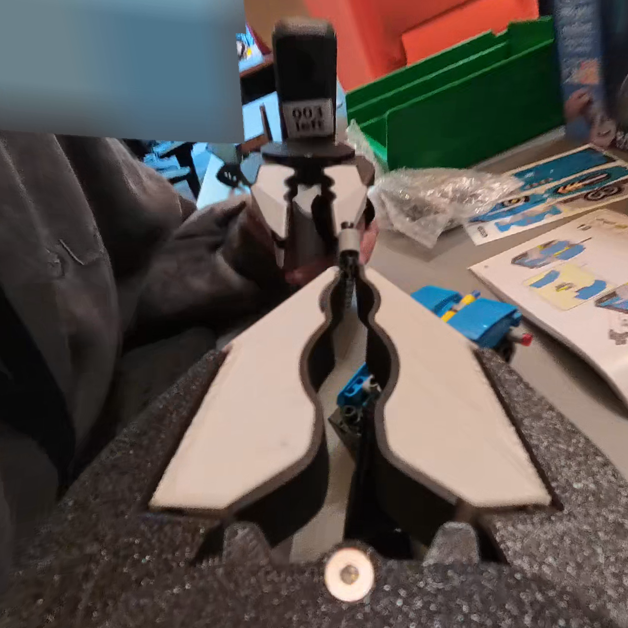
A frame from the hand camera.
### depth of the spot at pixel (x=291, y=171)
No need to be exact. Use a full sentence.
Measured from the camera, the spot at pixel (x=291, y=171) is 11 inches away.

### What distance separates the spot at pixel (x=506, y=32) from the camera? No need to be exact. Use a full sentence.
The camera sees the spot at pixel (x=506, y=32) at a depth of 24 inches.

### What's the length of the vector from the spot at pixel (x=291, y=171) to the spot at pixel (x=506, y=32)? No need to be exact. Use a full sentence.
The distance from the spot at pixel (x=291, y=171) to the spot at pixel (x=506, y=32) is 22 inches.

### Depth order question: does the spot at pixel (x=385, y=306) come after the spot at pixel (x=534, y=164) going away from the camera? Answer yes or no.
no

